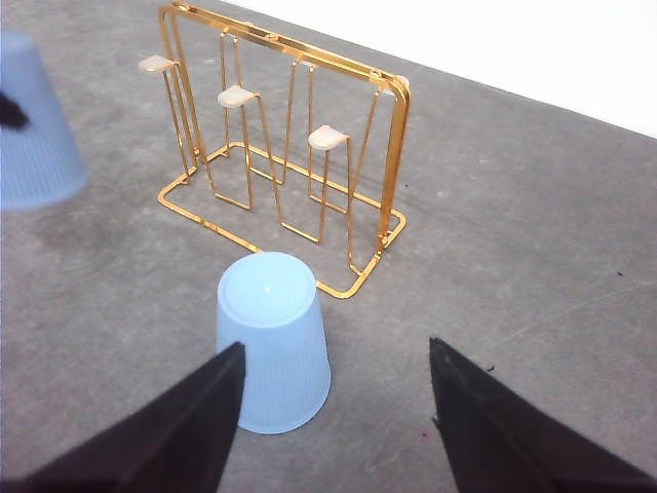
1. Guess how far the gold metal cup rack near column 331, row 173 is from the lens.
521 millimeters
